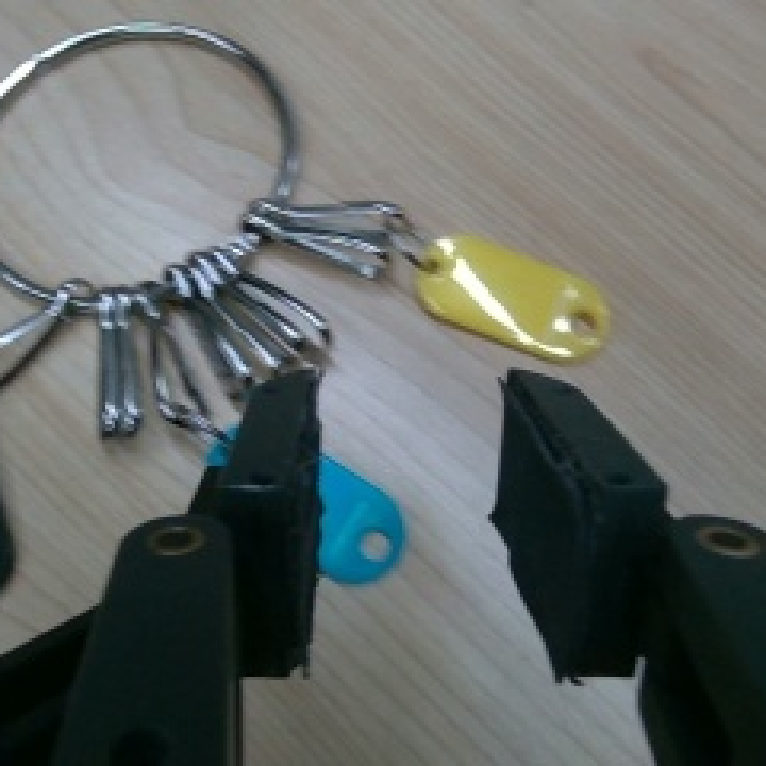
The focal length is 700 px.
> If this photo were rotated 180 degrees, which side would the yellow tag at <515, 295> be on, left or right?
Left.
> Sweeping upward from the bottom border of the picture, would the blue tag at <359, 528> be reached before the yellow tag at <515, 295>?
Yes.
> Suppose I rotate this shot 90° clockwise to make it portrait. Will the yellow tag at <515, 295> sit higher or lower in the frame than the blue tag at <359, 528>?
Lower.
